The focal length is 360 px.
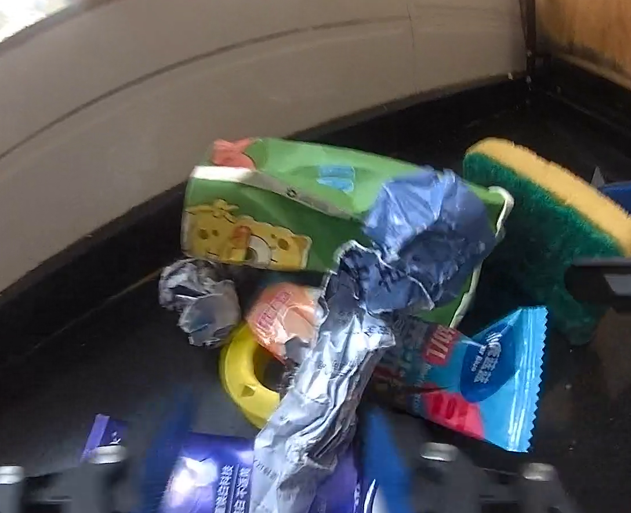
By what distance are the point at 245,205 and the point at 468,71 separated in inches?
12.77

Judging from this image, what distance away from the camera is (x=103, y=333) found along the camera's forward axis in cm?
17.7

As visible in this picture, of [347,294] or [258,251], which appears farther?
[258,251]

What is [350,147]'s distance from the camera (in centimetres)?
26.4

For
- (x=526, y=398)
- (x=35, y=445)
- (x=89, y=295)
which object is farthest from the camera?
(x=89, y=295)

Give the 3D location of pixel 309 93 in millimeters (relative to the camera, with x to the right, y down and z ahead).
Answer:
(-2, -116, 236)

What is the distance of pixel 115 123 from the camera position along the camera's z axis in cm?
17.0

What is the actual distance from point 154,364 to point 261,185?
10.3 centimetres

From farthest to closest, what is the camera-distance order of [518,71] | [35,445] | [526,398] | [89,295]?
[518,71]
[89,295]
[35,445]
[526,398]

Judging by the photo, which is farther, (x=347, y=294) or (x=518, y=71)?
(x=518, y=71)

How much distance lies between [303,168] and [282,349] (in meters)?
0.073

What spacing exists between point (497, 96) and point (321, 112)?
243mm

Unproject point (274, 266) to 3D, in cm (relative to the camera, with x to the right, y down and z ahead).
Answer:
(-1.7, 0.4, 14.4)

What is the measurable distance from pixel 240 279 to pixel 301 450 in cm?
8.6

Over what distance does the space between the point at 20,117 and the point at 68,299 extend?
11.8cm

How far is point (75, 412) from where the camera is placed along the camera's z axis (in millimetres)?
139

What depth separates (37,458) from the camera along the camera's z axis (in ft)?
0.387

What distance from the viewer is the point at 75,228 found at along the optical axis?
182 millimetres

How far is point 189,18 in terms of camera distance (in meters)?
0.163

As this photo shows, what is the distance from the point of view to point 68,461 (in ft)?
0.389

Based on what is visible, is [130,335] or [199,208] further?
[130,335]

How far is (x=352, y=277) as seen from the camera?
10.3 centimetres

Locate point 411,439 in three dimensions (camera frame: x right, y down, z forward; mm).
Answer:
(25, 45, 79)
